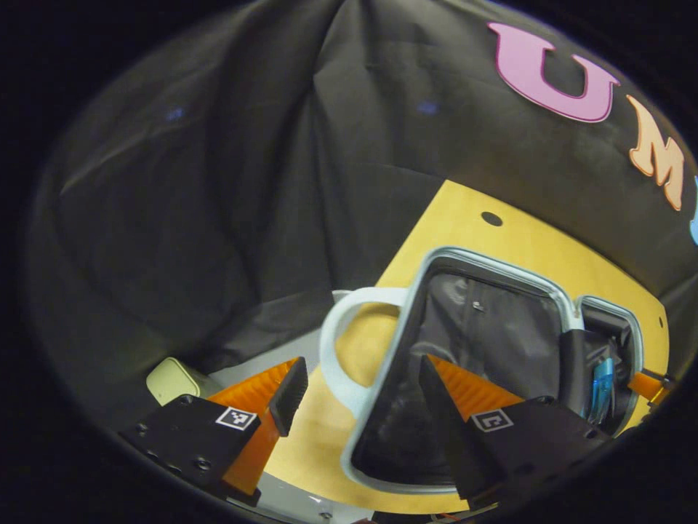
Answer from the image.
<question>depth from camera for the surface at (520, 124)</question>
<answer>That's 32.0cm.</answer>
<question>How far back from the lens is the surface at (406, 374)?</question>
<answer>18.6cm or so.</answer>
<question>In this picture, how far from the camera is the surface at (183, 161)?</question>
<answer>Depth: 31.4cm.</answer>
